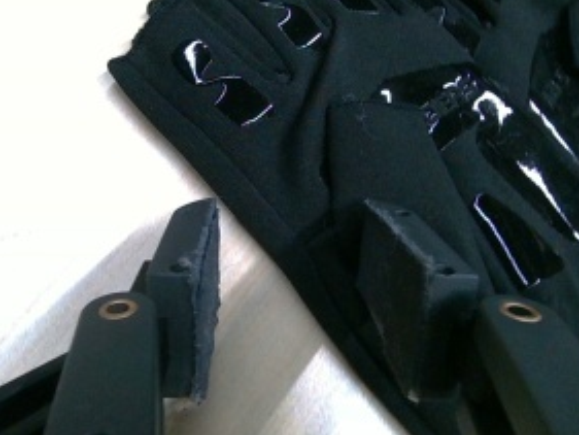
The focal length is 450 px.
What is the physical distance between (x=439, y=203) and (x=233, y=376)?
0.065 m

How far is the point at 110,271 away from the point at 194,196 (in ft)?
0.094

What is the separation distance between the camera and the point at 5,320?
9.5 cm

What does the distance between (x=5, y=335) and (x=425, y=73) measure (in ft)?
0.451

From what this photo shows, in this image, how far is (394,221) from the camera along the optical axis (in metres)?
0.088

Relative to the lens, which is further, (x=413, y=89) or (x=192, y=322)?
(x=413, y=89)

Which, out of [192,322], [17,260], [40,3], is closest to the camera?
[192,322]

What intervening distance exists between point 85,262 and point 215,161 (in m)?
0.040

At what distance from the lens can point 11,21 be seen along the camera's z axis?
0.395ft

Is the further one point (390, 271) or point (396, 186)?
point (396, 186)

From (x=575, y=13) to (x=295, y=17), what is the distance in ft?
0.373

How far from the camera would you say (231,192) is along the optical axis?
10.2 cm

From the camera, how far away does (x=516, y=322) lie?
0.066m

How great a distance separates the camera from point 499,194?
127 mm

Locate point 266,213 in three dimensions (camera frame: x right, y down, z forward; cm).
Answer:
(-0.5, -0.1, 10.1)

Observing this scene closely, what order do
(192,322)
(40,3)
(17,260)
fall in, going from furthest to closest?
(40,3) → (17,260) → (192,322)

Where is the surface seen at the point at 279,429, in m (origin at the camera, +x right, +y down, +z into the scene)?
(-0.003, 0.049, 0.105)

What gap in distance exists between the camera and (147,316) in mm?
65

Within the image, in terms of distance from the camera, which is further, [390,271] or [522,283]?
[522,283]

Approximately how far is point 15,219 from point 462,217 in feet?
0.357

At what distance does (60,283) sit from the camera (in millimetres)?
101

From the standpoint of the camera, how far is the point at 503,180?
131mm

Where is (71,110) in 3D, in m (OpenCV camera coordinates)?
(-0.060, -0.029, 0.116)
